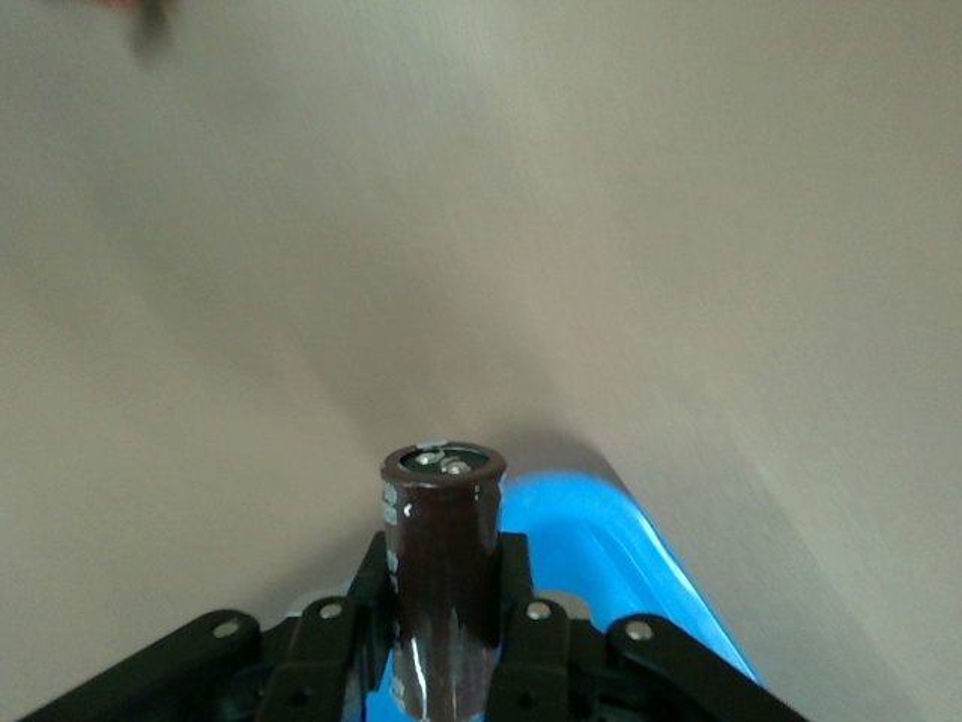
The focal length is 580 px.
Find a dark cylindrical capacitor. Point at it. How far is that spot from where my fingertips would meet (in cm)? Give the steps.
Where the fingertips would meet: pixel (449, 587), depth ≈ 16.4 cm
Dark cylindrical capacitor: pixel (442, 488), depth ≈ 12.4 cm
Ahead = object depth - fingertip depth = 12.4 - 16.4 = -4.0 cm
Right of the fingertips ≈ 0.1 cm
Down from the fingertips ≈ -3.7 cm
Distance = √(ahead² + right² + down²) = √((-4.0)² + 0.1² + (-3.7)²) = 5.4 cm
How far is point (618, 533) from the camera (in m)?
0.202
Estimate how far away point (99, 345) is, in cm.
25.4
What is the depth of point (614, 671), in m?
0.107
